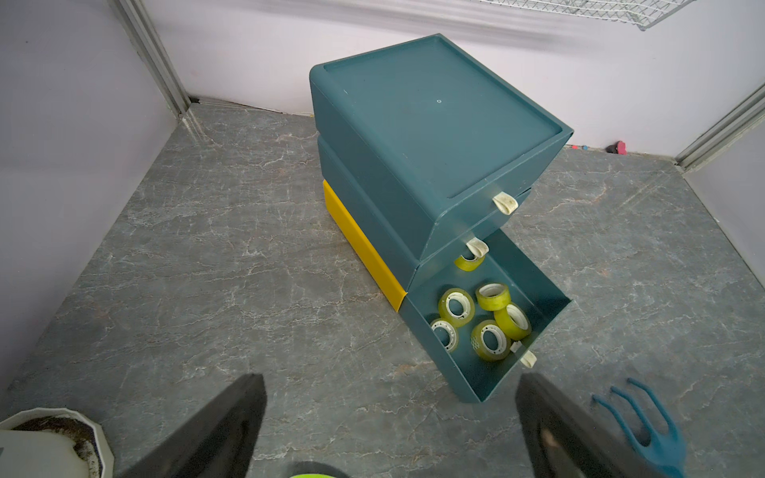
Input: By how much, and which way, is the yellow-green tape roll seen at (x=490, y=354) off to the side of the gripper?
(A) right 13.6 centimeters
(B) left 13.6 centimeters
Output: A
Input: How far to go forward till I'm level with the yellow-green tape roll seen at (x=490, y=354)?
(A) 40.3 centimeters
(B) 18.6 centimeters
Output: B
